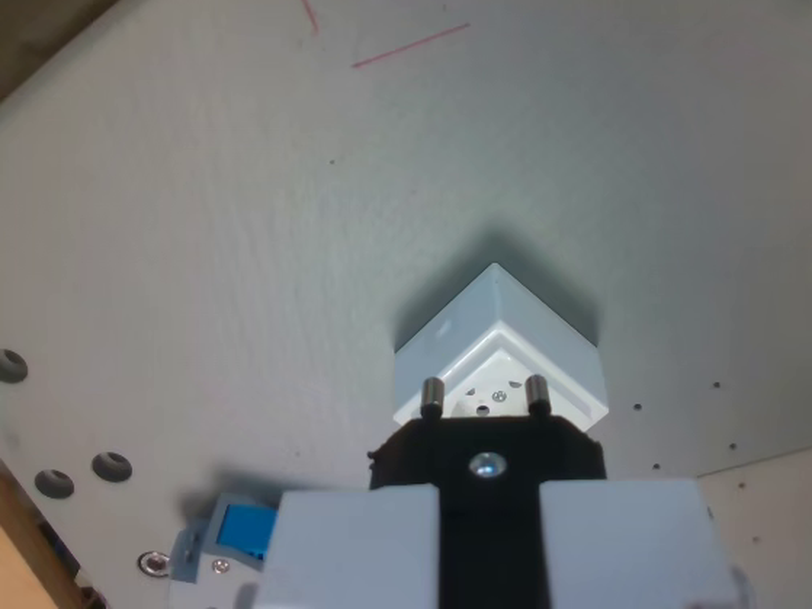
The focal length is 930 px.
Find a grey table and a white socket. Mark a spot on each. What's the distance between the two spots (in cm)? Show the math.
Grey table: at (581, 130), depth ≈ 33.7 cm
White socket: at (501, 339), depth ≈ 33.1 cm
Offset in the image plane ≈ 8.1 cm
Depth offset = 33.7 - 33.1 = 0.6 cm
Total distance = sqrt(offset in the image plane^2 + depth offset^2) = sqrt(8.1^2 + 0.6^2) = 8.1 cm
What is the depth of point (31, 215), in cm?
36.3
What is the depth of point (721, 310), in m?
0.376
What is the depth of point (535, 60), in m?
0.325
